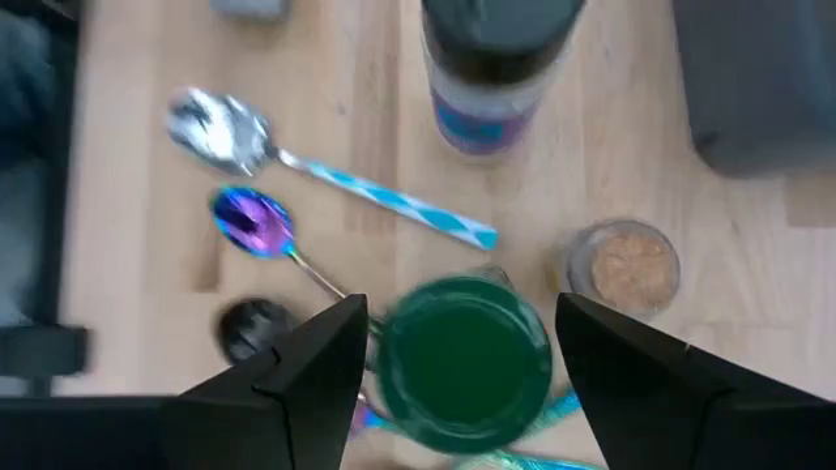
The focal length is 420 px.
Input: Robot, how far forward along the gripper's axis is the purple-bowled spoon at pixel column 252, row 218 from your fingertips? Don't use digits.
Output: four inches
Input: Teleop check — nudging the hand 3 inches forward, would it still be short of the silver spoon at pixel column 217, row 118?
Output: yes
Input: How far do I need to slide sideways to line up with the purple-bowled spoon at pixel column 252, row 218? Don't use digits.
Output: four inches to the left
Input: From the jaws, how far left or right is the silver spoon at pixel column 217, row 118? Don't use digits.
Output: four inches to the left
